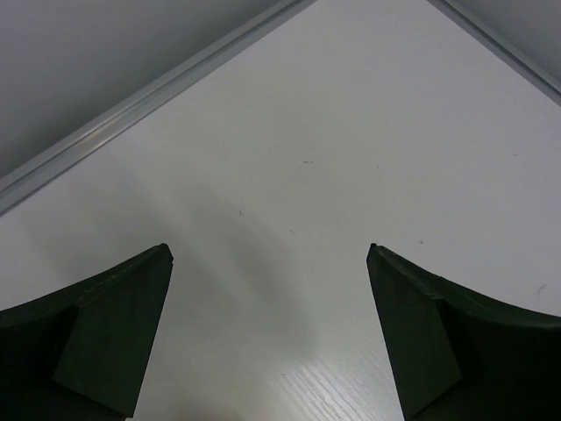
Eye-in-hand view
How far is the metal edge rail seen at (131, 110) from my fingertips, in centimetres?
24.1 cm.
